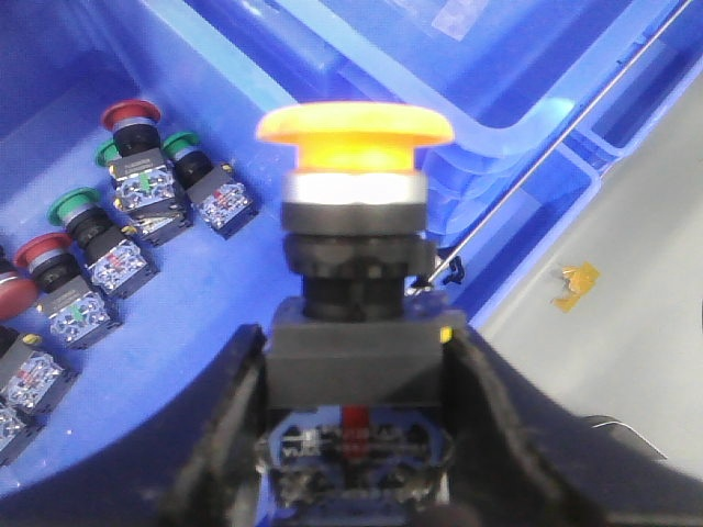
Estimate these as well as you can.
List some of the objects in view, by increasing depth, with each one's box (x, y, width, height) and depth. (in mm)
yellow plastic piece: [257, 102, 197, 70]; 95 mm
yellow plastic piece: [439, 326, 14, 18]; 105 mm
yellow plastic piece: [22, 334, 21, 12]; 354 mm
blue plastic bin: [0, 0, 703, 496]; 467 mm
yellow plastic piece: [553, 261, 47, 52]; 1224 mm

